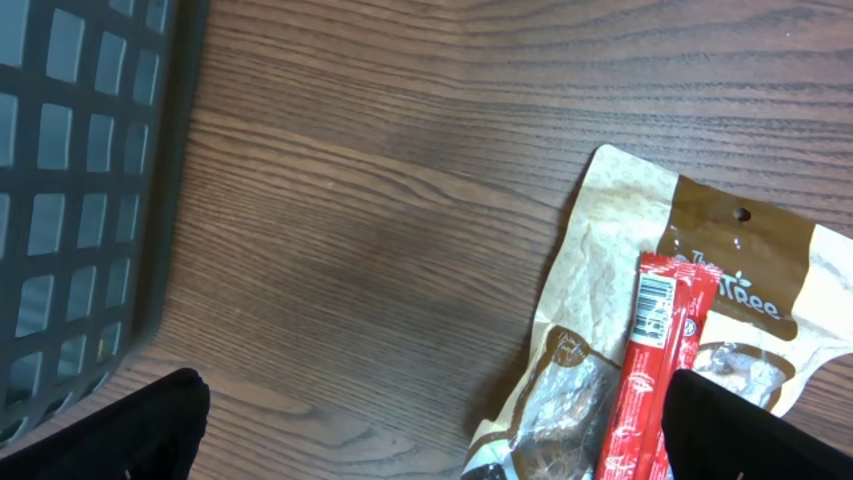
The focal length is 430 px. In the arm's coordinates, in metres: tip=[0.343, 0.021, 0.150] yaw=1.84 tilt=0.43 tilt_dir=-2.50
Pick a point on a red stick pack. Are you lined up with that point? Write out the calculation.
Red stick pack: at (676, 286)
Spot straight below the gripper: (471, 284)
Error right in the image ≈ 0.098 m
Error up in the image ≈ 0.008 m
Image right, in the arm's axes = (cos(yaw), sin(yaw)) = (cos(1.84), sin(1.84)) = (-0.266, 0.964)
Image up, in the arm's axes = (-sin(yaw), cos(yaw)) = (-0.964, -0.266)
Move = error right × image right + error up × image up = 0.098 × (-0.266, 0.964) + 0.008 × (-0.964, -0.266) = (-0.034, 0.092) m
New position = tip + move = (0.343, 0.021) + (-0.034, 0.092) = (0.309, 0.113) m
Length of the move = √((-0.034)² + 0.092²) = 0.098 m
Lined up (within 0.02 m)? 0.098 ≥ 0.02, so no
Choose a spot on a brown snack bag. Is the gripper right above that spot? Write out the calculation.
Brown snack bag: at (777, 327)
Spot straight below the gripper: (471, 284)
Error right in the image ≈ 0.148 m
Error up in the image ≈ -0.012 m
Image right, in the arm's axes = (cos(yaw), sin(yaw)) = (cos(1.84), sin(1.84)) = (-0.266, 0.964)
Image up, in the arm's axes = (-sin(yaw), cos(yaw)) = (-0.964, -0.266)
Move = error right × image right + error up × image up = 0.148 × (-0.266, 0.964) + (-0.012) × (-0.964, -0.266) = (-0.028, 0.146) m
New position = tip + move = (0.343, 0.021) + (-0.028, 0.146) = (0.315, 0.167) m
Length of the move = √((-0.028)² + 0.146²) = 0.149 m
Lined up (within 0.02 m)? 0.149 ≥ 0.02, so no
